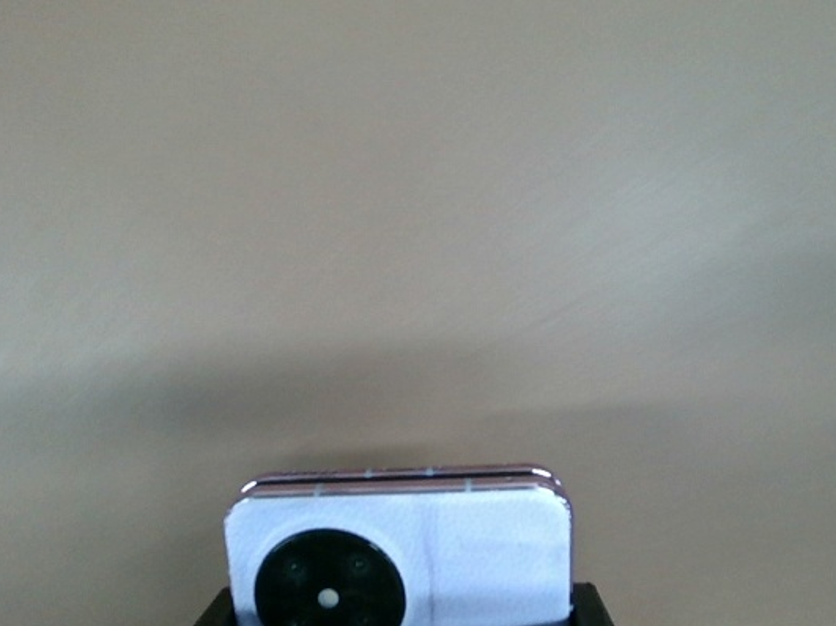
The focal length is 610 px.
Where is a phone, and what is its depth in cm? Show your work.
Pixel: (402, 596)
Edge pixels: (236, 610), (569, 610)
Size in pixels = 569 - 236 = 333 px
Actual size ≈ 7.2 cm
Depth = focal length · actual size / size in pixels = 610 · 7.2 / 333 = 13.2 cm
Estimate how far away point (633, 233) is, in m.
0.222
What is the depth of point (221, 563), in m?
0.231
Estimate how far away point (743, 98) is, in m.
0.218
